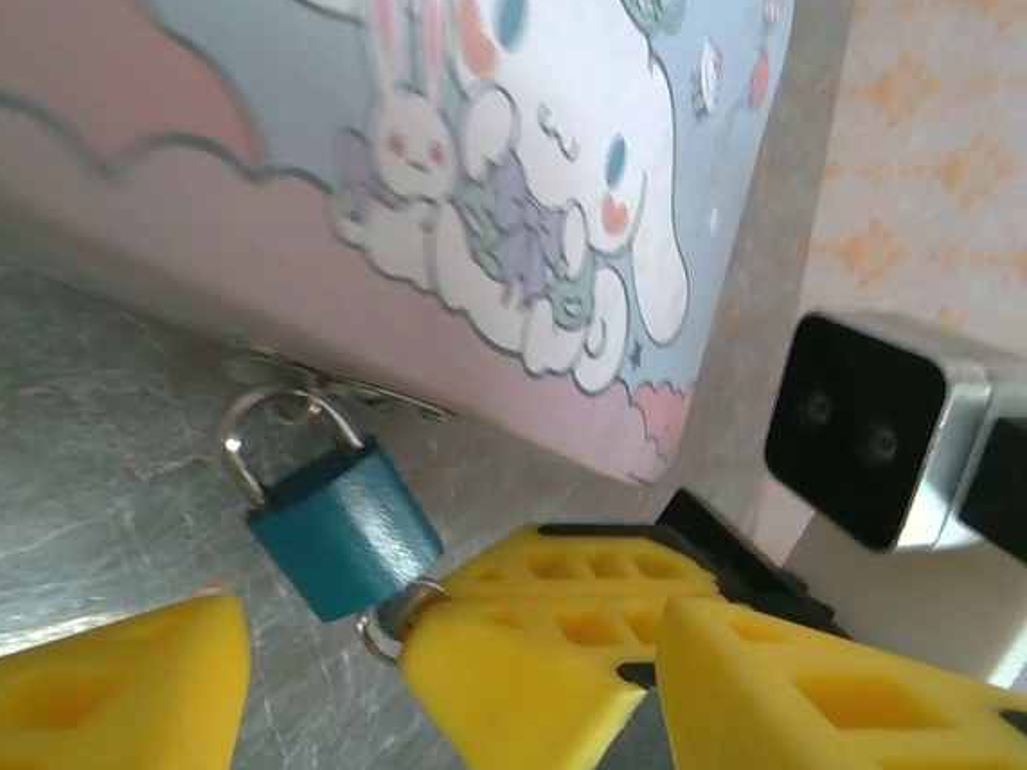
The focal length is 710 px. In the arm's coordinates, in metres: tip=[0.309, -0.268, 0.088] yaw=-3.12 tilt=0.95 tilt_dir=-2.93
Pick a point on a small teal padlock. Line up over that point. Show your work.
Small teal padlock: pixel (340, 524)
Where the gripper would land: (294, 558)
Error right in the picture ≈ 0.006 m
Error up in the picture ≈ 0.004 m
Picture right, in the arm's axes = (cos(yaw), sin(yaw)) = (cos(-3.12), sin(-3.12)) = (-1.000, -0.022)
Picture up, in the arm's axes = (-sin(yaw), cos(yaw)) = (0.022, -1.000)
Move = error right × picture right + error up × picture up = 0.006 × (-1.000, -0.022) + 0.004 × (0.022, -1.000) = (-0.006, -0.004) m
Target = tip + move = (0.309, -0.268) + (-0.006, -0.004) = (0.303, -0.272) m
Length of the move = √((-0.006)² + (-0.004)²) = 0.007 m
Lined up before moving (within 0.02 m)? 0.007 < 0.02, so yes
